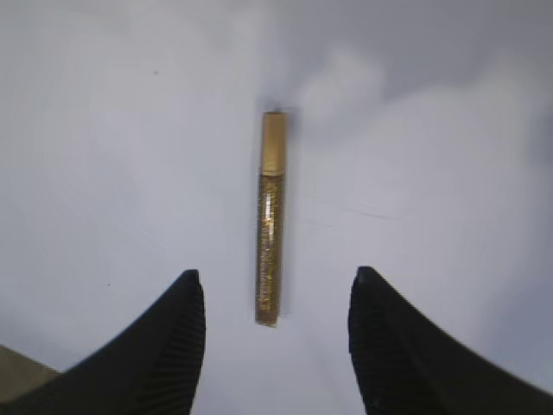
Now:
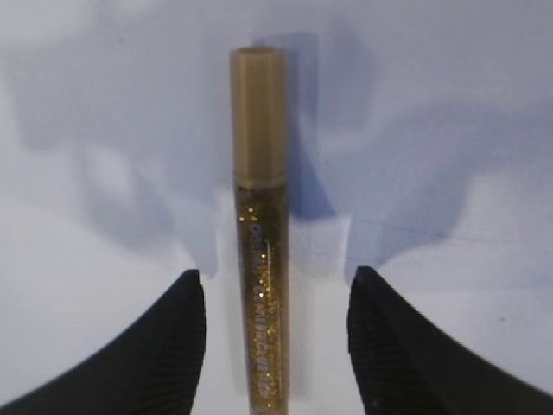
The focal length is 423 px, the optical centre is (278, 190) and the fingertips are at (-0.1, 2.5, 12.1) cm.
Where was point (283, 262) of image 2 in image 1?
[281, 214]
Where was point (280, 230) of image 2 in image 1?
[280, 198]
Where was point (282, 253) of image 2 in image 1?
[280, 210]
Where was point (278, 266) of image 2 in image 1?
[277, 218]
